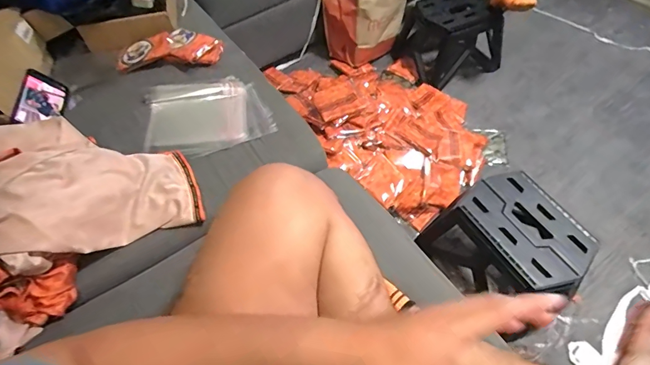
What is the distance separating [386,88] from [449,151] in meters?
0.351

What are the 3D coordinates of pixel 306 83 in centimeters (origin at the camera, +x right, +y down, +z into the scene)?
(-6.5, -35.2, 137.9)

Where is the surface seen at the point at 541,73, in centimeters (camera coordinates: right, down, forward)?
(80.4, -40.4, 143.4)

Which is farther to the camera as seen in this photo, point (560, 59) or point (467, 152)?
point (560, 59)

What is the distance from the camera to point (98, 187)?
0.622m

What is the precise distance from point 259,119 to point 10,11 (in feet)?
1.932

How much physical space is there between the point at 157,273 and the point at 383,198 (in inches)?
24.94

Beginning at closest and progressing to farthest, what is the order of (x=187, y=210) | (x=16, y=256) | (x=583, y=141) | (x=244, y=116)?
1. (x=16, y=256)
2. (x=187, y=210)
3. (x=244, y=116)
4. (x=583, y=141)

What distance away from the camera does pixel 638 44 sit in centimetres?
153.6

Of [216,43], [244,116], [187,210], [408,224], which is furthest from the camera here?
[408,224]

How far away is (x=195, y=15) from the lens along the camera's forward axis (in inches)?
40.69

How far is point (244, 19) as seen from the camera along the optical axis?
4.144 feet

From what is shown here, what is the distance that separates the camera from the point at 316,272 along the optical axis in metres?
0.452

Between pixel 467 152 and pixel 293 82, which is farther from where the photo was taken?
pixel 293 82

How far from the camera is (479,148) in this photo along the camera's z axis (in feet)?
4.004

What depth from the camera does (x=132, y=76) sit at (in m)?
0.876

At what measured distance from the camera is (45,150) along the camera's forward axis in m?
0.648

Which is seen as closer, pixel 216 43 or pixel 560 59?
pixel 216 43

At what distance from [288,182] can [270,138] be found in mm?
352

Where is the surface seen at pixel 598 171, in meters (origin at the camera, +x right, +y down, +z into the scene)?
(0.862, -0.034, 1.218)

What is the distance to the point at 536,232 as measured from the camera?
0.842m

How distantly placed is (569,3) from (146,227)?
6.248 ft

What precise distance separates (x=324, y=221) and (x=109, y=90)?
643 mm
